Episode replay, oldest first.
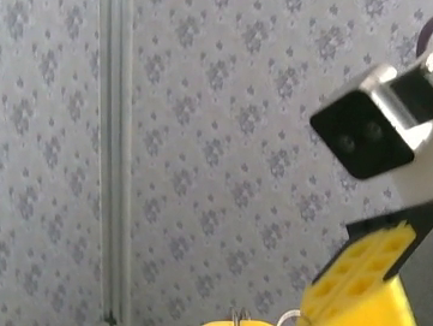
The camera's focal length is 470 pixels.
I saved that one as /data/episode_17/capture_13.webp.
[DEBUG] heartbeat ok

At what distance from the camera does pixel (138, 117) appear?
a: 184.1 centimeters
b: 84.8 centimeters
b
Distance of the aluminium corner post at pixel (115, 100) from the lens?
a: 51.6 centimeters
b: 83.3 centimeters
b
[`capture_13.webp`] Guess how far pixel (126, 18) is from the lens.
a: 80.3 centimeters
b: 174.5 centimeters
a
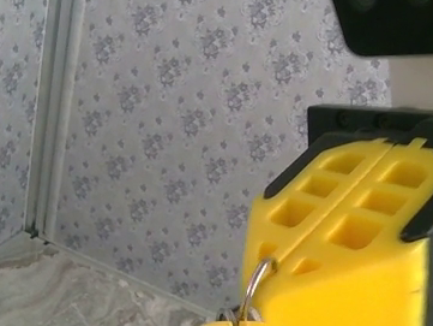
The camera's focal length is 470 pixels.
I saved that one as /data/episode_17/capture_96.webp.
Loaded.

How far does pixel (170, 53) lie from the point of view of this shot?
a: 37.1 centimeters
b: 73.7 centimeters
b
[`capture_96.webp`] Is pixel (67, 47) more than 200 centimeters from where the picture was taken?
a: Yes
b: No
b
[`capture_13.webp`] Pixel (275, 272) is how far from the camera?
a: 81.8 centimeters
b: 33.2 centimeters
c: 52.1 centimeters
a
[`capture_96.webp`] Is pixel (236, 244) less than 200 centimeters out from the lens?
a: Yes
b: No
a
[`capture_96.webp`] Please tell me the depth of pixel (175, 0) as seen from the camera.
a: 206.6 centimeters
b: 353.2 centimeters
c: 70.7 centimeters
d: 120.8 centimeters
c
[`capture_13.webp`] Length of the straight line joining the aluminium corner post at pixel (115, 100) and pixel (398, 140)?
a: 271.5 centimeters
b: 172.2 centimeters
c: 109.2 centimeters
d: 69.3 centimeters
d
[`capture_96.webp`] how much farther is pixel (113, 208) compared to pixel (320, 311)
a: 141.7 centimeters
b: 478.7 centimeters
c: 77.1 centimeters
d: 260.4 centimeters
c
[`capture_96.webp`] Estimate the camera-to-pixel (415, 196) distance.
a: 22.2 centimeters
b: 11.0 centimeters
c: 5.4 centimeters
b
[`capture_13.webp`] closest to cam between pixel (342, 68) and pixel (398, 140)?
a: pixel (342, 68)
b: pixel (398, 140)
b
